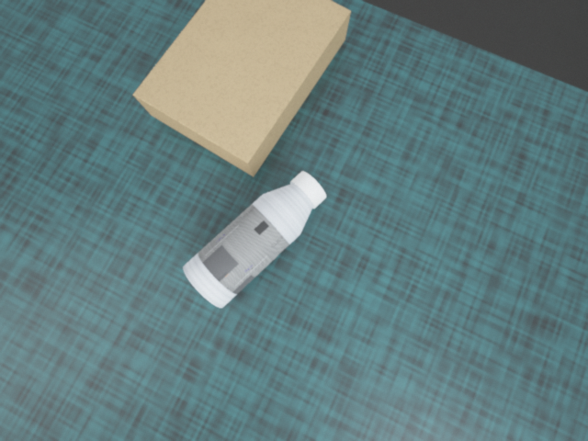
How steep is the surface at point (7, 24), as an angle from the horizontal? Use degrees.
0°
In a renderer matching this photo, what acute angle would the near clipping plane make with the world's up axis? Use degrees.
80°
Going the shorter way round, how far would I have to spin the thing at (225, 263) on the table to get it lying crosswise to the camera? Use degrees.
43°
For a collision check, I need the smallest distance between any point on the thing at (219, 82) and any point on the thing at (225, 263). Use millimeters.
26 mm
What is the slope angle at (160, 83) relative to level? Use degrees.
0°
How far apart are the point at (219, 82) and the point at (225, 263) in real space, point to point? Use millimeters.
155 mm
